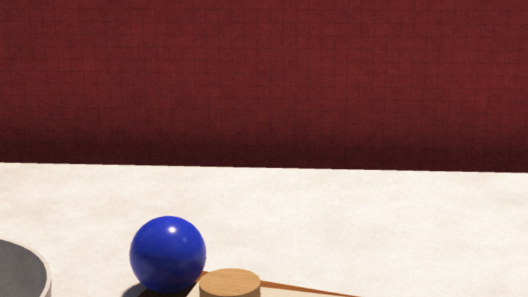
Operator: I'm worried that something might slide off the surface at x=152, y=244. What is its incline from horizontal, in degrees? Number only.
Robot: 50
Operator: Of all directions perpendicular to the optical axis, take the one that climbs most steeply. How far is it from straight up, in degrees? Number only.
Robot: 17
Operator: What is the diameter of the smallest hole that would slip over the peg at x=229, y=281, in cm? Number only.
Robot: 4.1
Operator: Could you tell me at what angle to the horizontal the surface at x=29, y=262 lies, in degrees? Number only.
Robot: 85
